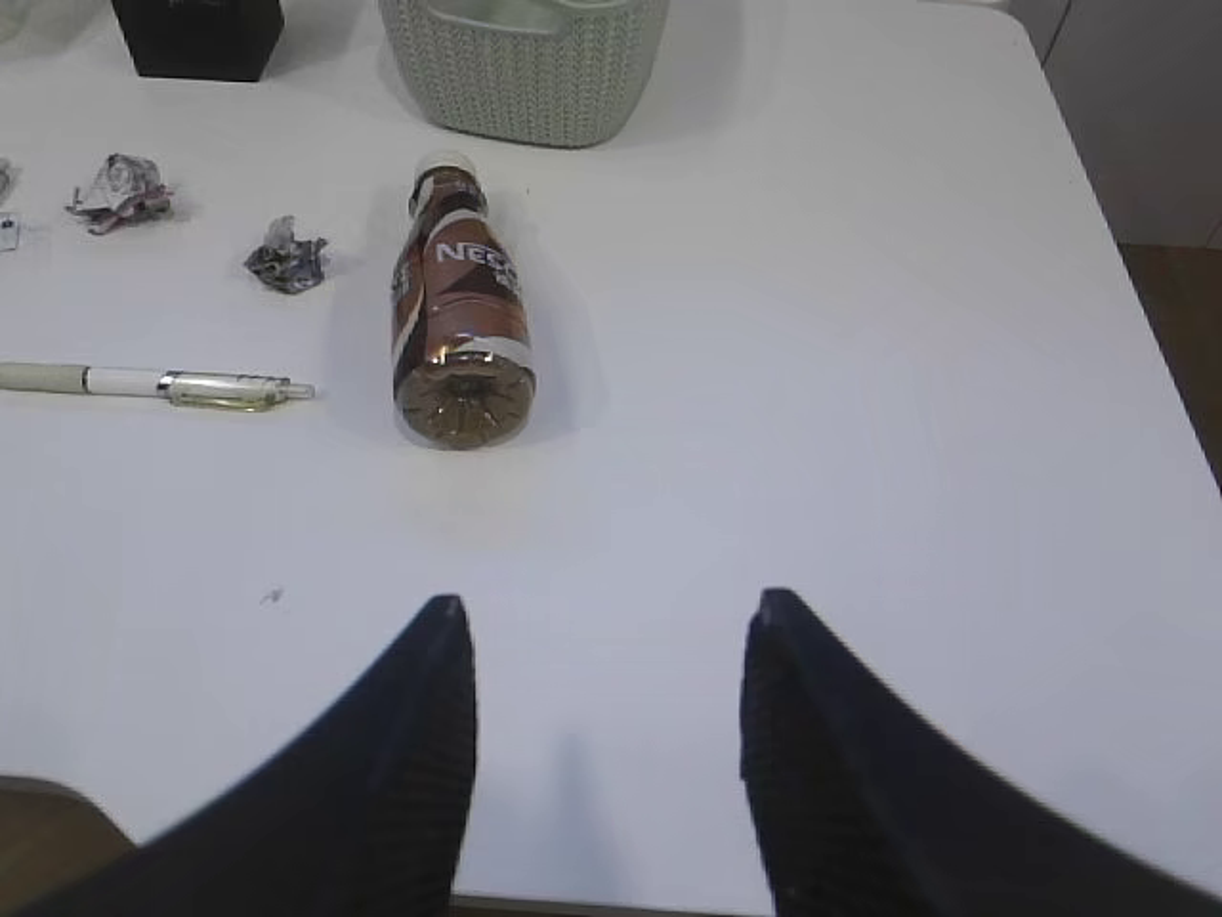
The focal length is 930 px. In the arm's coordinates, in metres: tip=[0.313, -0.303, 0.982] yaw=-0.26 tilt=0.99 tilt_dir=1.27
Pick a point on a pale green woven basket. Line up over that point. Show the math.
Pale green woven basket: at (527, 71)
Where the gripper would land: (563, 859)
Error right in the picture ≈ -0.021 m
Error up in the picture ≈ 0.375 m
Picture right, in the arm's axes = (cos(yaw), sin(yaw)) = (cos(-0.26), sin(-0.26)) = (0.966, -0.257)
Picture up, in the arm's axes = (-sin(yaw), cos(yaw)) = (0.257, 0.966)
Move = error right × picture right + error up × picture up = -0.021 × (0.966, -0.257) + 0.375 × (0.257, 0.966) = (0.076, 0.368) m
Target = tip + move = (0.313, -0.303) + (0.076, 0.368) = (0.389, 0.065) m
Distance to move = √(0.076² + 0.368²) = 0.376 m
Lined up before the move (within 0.02 m)? 0.376 ≥ 0.02, so no
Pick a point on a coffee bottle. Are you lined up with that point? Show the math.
Coffee bottle: at (464, 373)
Where the gripper would land: (563, 859)
Error right in the picture ≈ -0.041 m
Error up in the picture ≈ 0.170 m
Picture right, in the arm's axes = (cos(yaw), sin(yaw)) = (cos(-0.26), sin(-0.26)) = (0.966, -0.257)
Picture up, in the arm's axes = (-sin(yaw), cos(yaw)) = (0.257, 0.966)
Move = error right × picture right + error up × picture up = -0.041 × (0.966, -0.257) + 0.170 × (0.257, 0.966) = (0.004, 0.175) m
Target = tip + move = (0.313, -0.303) + (0.004, 0.175) = (0.317, -0.128) m
Distance to move = √(0.004² + 0.175²) = 0.175 m
Lined up (within 0.02 m)? 0.175 ≥ 0.02, so no
